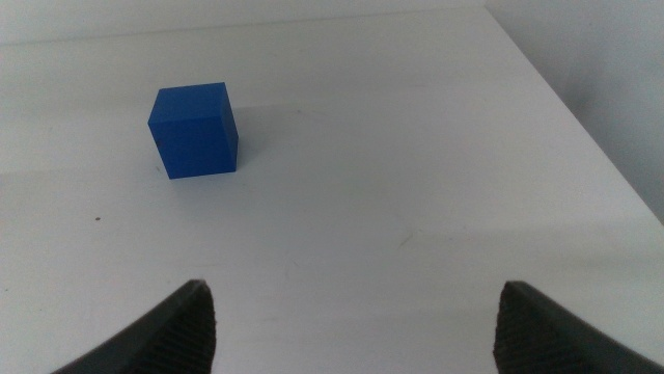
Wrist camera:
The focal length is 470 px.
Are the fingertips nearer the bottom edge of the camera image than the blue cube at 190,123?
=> Yes.
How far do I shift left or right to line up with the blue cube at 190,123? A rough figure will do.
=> 0.11 metres to the left.
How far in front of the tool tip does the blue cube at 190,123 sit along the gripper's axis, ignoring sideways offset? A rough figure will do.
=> 0.23 metres.
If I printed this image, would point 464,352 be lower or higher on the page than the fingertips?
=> Lower.
